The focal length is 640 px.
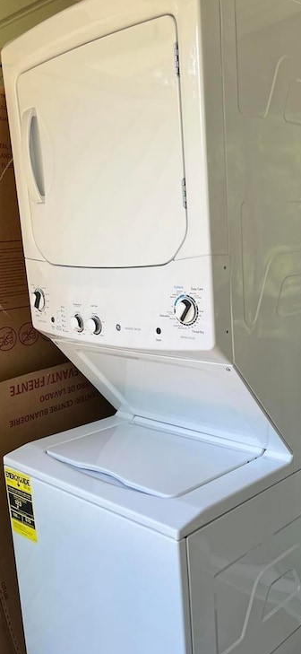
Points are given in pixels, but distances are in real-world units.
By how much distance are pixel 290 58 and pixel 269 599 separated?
4.19 ft

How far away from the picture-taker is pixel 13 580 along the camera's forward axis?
201 centimetres

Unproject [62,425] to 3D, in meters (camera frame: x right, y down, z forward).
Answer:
(-0.29, 0.32, 2.09)

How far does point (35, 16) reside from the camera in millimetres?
2975

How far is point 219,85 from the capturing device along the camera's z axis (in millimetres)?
1251

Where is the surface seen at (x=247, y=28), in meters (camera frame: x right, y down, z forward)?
(0.20, -0.60, 1.31)

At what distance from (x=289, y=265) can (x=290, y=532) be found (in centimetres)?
68

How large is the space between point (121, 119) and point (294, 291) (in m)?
0.56

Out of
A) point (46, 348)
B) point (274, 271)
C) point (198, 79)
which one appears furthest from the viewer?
point (46, 348)

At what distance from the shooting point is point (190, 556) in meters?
1.28

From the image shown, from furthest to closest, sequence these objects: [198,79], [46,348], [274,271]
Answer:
1. [46,348]
2. [274,271]
3. [198,79]

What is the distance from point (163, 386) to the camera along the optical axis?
65.7 inches

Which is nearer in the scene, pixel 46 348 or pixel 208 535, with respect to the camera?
pixel 208 535

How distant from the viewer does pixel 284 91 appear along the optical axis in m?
1.43

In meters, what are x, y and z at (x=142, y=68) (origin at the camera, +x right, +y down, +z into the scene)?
(-0.01, -0.52, 1.32)

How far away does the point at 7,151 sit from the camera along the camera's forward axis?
1964 mm

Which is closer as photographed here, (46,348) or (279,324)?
(279,324)

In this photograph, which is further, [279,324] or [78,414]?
[78,414]

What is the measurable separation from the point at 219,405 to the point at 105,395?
0.53m

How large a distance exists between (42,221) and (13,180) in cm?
37

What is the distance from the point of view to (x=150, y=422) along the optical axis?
73.5 inches

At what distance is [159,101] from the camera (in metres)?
1.30

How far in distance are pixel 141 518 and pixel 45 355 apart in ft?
2.98
